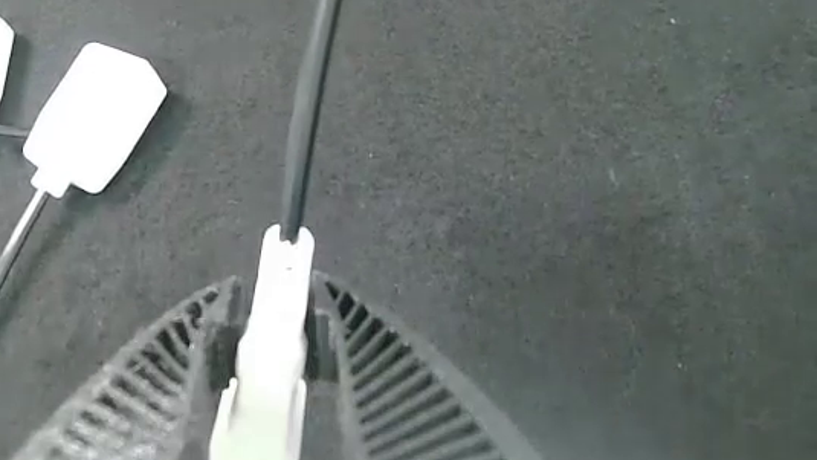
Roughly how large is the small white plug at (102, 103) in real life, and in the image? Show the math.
Real size ≈ 5.5 cm
Opposite edges: (49, 191), (133, 55)
Size in the image = sqrt((133 - 49)^2 + (191 - 55)^2) = 160 px
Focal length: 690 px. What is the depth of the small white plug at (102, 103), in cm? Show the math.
Distance from the camera = focal length * real size / size in the image = 690 * 5.5 / 160 = 23.7 cm
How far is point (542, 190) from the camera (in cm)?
21.2
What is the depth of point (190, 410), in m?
0.10
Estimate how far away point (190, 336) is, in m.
0.11
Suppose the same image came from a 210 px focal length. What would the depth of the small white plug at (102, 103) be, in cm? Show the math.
Distance from the camera = focal length * real size / size in the image = 210 * 5.5 / 160 = 7.2 cm
